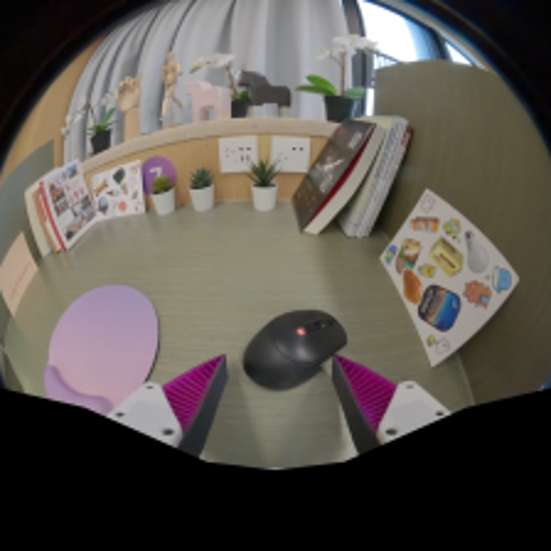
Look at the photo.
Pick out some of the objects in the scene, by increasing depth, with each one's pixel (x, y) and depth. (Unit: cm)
- black computer mouse: [291, 350], 17.8 cm
- book: [384, 185], 32.1 cm
- book: [338, 170], 33.1 cm
- book: [352, 215], 37.1 cm
- small potted succulent: [264, 190], 43.4 cm
- white power outlet: [234, 153], 43.5 cm
- small potted succulent: [163, 188], 43.8 cm
- small potted succulent: [200, 183], 44.0 cm
- white power outlet: [289, 153], 44.2 cm
- book: [116, 190], 44.9 cm

